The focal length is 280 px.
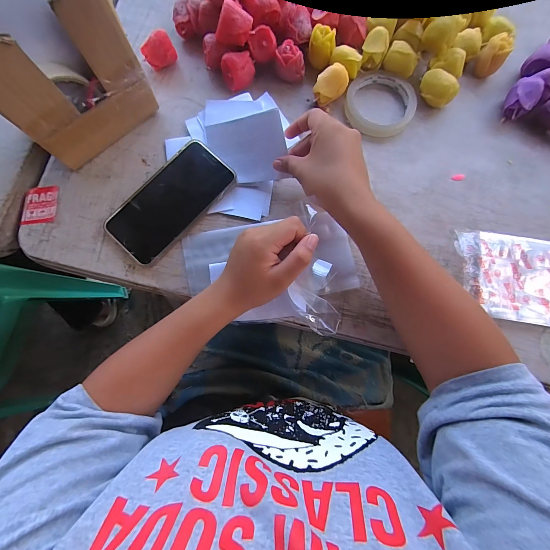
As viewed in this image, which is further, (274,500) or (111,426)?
(111,426)

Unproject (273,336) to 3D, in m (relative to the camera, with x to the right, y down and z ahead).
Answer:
(-0.002, 0.104, 0.480)

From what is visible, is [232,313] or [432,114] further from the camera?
[432,114]

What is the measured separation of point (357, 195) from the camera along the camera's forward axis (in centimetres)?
25.7

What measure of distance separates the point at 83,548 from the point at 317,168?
12.60 inches

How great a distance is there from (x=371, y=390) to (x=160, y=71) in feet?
1.891

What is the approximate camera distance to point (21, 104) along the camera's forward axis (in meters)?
0.274

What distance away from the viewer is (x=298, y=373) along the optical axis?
0.471 meters

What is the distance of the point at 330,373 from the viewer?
48.1 cm

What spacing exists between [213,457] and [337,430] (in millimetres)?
121

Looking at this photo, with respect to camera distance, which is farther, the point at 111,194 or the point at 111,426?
the point at 111,194

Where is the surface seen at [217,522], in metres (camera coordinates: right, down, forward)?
(-0.038, 0.163, 0.185)

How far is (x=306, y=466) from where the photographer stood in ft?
0.778

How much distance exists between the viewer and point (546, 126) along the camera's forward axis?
14.61 inches

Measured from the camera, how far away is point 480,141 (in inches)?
14.82

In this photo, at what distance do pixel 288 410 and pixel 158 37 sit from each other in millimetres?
478

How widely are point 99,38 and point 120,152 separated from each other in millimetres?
117

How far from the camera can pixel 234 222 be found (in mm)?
348

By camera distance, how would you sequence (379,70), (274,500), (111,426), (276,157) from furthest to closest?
(379,70) > (276,157) > (111,426) > (274,500)

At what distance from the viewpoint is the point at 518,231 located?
351 mm

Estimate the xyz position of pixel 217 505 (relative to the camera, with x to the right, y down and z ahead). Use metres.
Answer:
(-0.040, 0.160, 0.196)

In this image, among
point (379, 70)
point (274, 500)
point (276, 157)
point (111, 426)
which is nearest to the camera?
point (274, 500)

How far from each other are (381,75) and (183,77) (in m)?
0.268
